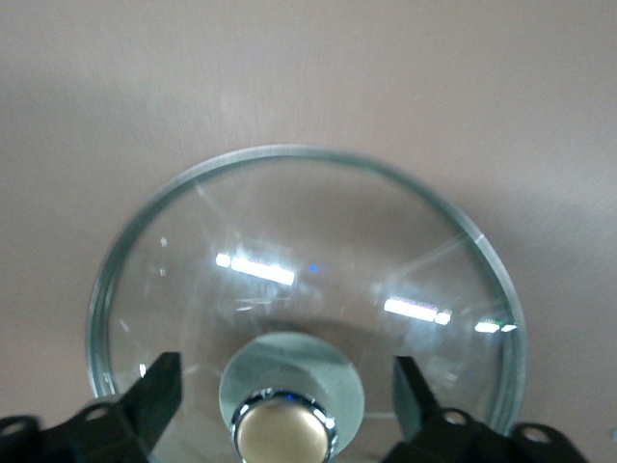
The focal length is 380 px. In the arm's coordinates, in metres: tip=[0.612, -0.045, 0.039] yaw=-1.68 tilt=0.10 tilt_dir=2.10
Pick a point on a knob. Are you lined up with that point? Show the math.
Knob: pixel (284, 429)
Where the gripper would land: (288, 377)
Offset right in the image: about 0.001 m
Offset up in the image: about -0.015 m
Image right, in the arm's axes = (cos(yaw), sin(yaw)) = (cos(-1.68), sin(-1.68)) = (-0.109, -0.994)
Image up, in the arm's axes = (-sin(yaw), cos(yaw)) = (0.994, -0.109)
Move = offset right * image right + offset up * image up = 0.001 * (-0.109, -0.994) + (-0.015) * (0.994, -0.109) = (-0.015, 0.001) m
New position = tip + move = (0.612, -0.045) + (-0.015, 0.001) = (0.597, -0.044) m
Distance to move = sqrt((-0.015)^2 + 0.001^2) = 0.015 m
Lined up (within 0.02 m)? 0.015 < 0.02, so yes
